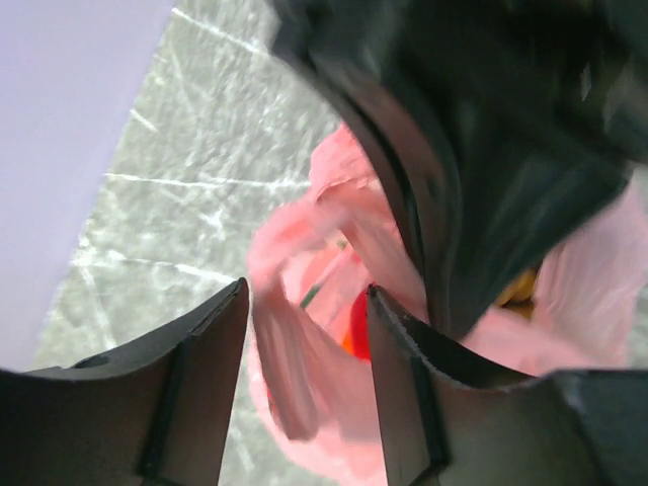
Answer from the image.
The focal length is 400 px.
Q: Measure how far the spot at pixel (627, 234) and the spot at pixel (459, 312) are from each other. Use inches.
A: Roughly 7.6in.
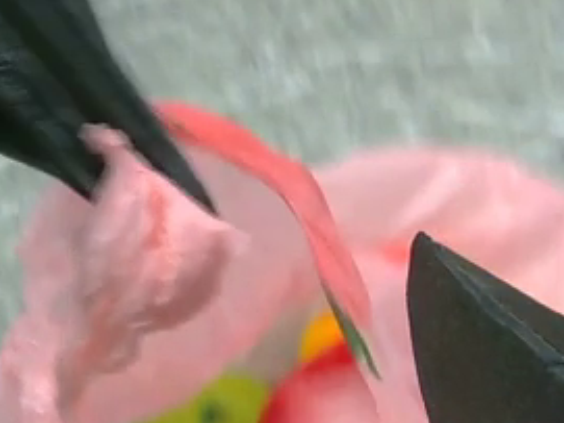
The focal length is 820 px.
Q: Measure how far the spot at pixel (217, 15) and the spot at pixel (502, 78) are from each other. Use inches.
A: Roughly 8.0in.
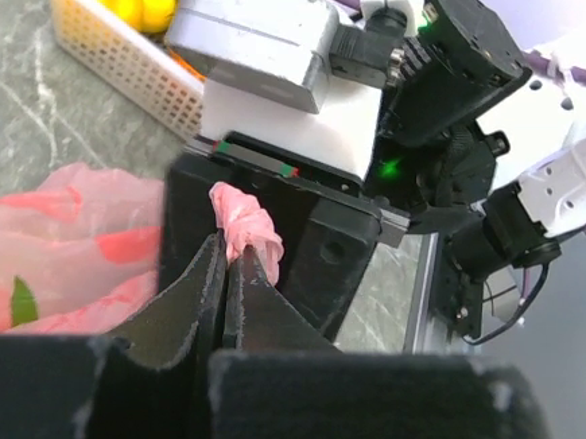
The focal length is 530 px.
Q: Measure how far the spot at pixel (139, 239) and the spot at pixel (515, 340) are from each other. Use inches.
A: Roughly 19.5in.
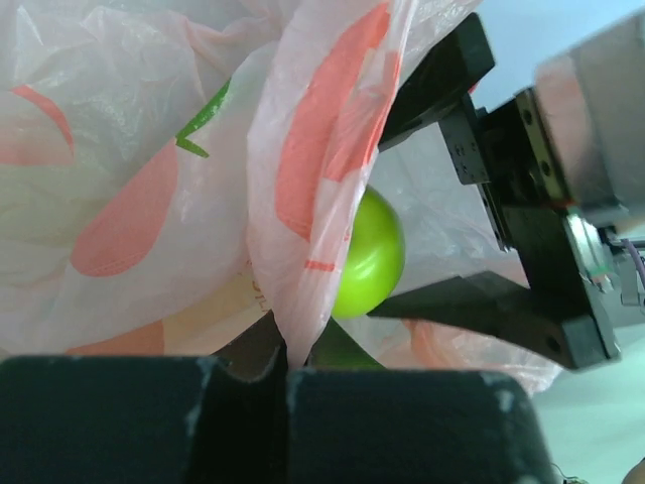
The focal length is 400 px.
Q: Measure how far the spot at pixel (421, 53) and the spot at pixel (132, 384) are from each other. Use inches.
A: Roughly 6.0in.
